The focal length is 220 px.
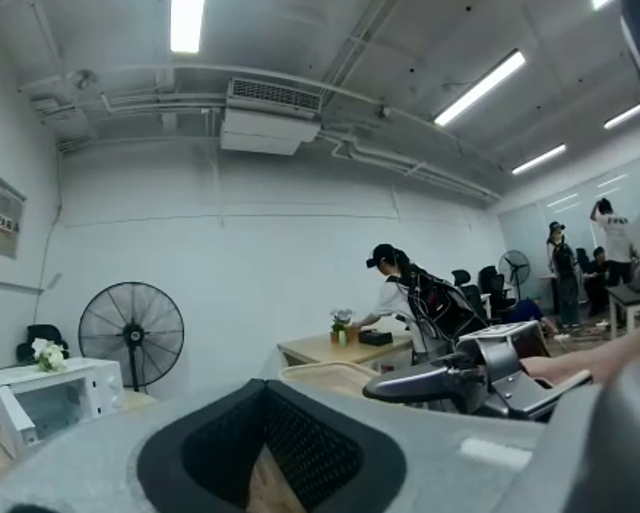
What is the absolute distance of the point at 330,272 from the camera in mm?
2663

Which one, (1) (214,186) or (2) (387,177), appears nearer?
(1) (214,186)

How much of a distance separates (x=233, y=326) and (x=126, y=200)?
170.5cm

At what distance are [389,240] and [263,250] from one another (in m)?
1.897

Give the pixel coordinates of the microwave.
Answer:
(56, 401)

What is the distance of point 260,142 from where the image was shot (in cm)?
221.8

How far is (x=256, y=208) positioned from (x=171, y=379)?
1.979m

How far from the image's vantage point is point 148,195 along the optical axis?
178.3 centimetres

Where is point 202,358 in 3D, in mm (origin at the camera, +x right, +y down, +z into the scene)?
(-1064, 967, 1731)

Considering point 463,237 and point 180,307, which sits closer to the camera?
point 180,307

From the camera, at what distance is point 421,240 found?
3.716 metres

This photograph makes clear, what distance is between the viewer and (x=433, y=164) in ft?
11.494

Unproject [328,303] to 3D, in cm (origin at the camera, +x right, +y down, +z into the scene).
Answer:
(10.2, 53.7, 255.4)

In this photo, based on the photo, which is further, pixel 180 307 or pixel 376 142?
pixel 376 142

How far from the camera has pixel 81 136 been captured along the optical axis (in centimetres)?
130.2

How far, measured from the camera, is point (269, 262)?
2.306 m

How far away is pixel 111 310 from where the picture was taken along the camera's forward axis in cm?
108.9

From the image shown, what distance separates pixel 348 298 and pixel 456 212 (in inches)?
141.25
